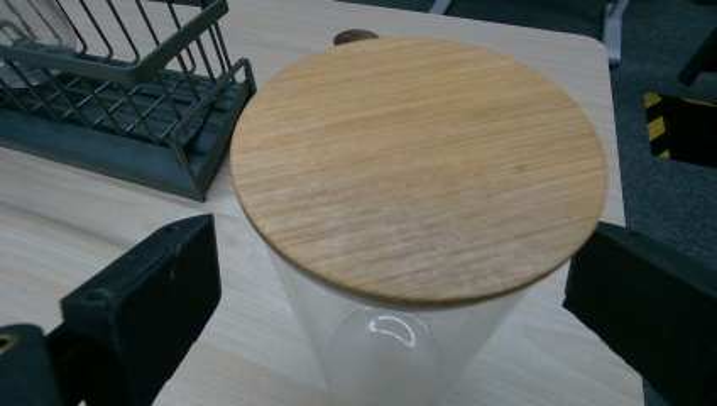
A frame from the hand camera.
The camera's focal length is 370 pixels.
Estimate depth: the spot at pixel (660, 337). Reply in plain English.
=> The camera depth at the spot at pixel (660, 337) is 2.6 inches.
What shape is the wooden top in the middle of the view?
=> Round, like a flat disc
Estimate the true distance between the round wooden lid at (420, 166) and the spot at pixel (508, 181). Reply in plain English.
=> The spot at pixel (508, 181) lies at a distance from the round wooden lid at (420, 166) of about 0.6 inches.
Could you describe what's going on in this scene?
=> A clear container with a wooden lid stands on a pale wood-grain table, between the two black jaws of a gripper. A dark wire rack with something clear in it sits at the upper left. Beyond the table there is dark carpet with a piece of black and yellow striped marking on it.
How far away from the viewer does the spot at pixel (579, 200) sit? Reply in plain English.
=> The z-distance from the camera to the spot at pixel (579, 200) is 2.5 inches.
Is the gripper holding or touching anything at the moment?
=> Its two dark jaws are open on either side of a clear jar with a wooden lid, but I can't tell for certain whether they're touching it.
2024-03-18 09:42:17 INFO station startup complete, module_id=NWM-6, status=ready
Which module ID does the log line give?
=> NWM-6
